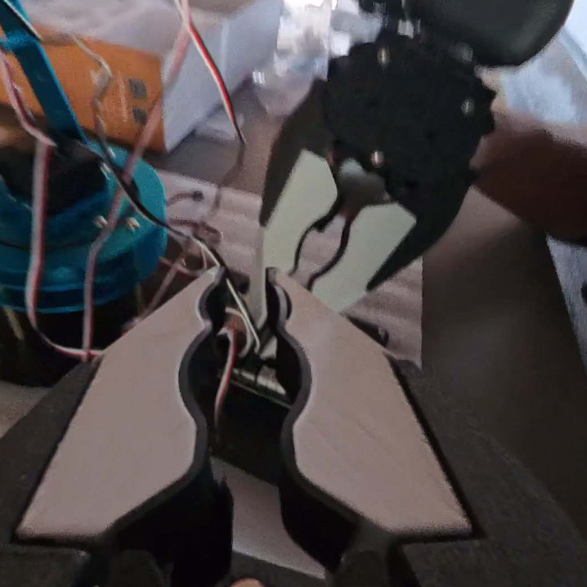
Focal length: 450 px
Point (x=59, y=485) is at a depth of 6.5 cm.
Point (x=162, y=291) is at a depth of 29.3 cm.
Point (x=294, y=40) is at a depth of 60.3 cm.
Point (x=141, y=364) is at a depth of 9.1 cm.
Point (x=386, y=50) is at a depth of 20.7 cm.
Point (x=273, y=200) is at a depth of 21.8 cm.
